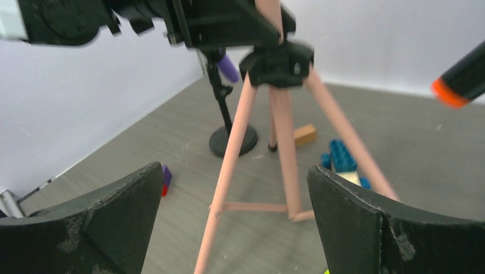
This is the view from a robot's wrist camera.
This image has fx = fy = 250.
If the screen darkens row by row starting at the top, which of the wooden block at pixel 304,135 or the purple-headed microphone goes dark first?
the purple-headed microphone
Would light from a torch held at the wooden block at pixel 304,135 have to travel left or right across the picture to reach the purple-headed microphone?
left
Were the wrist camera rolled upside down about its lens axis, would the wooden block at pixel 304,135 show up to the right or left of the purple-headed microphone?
left
